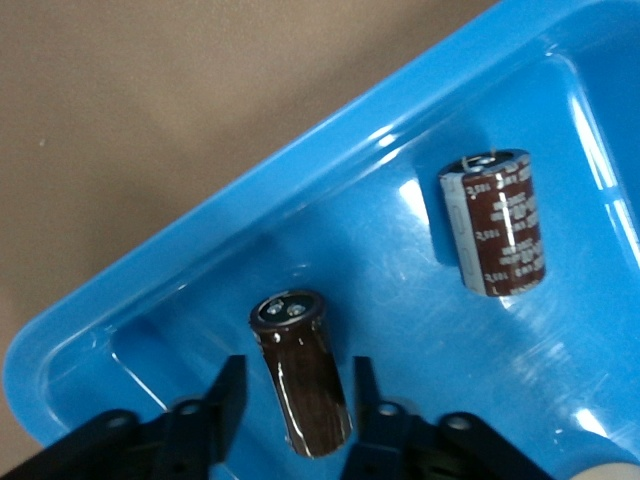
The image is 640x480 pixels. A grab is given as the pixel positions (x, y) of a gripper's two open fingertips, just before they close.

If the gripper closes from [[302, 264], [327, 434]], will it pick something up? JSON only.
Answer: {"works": true}

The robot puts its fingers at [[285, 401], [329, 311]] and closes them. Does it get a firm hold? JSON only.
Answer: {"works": false, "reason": "too_narrow"}

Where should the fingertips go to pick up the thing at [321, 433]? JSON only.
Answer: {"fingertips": [[251, 370], [361, 345]]}

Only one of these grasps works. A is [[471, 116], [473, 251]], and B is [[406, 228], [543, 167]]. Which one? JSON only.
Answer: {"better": "B", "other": "finger_hits_object"}

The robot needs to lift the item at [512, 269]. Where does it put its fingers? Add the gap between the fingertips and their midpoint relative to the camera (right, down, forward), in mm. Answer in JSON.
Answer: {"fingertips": [[416, 238], [542, 197]], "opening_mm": 50, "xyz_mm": [60, -10, 149]}

